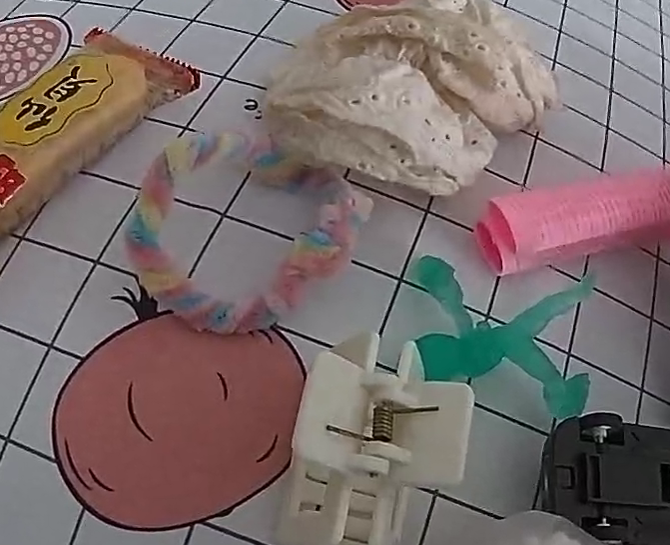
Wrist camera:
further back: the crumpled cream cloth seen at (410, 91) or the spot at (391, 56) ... The spot at (391, 56).
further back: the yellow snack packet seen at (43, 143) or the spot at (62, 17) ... The spot at (62, 17).
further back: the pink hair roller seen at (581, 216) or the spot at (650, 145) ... The spot at (650, 145).
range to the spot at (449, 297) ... 19 cm.
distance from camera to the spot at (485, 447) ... 17 cm.
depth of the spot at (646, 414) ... 18 cm.
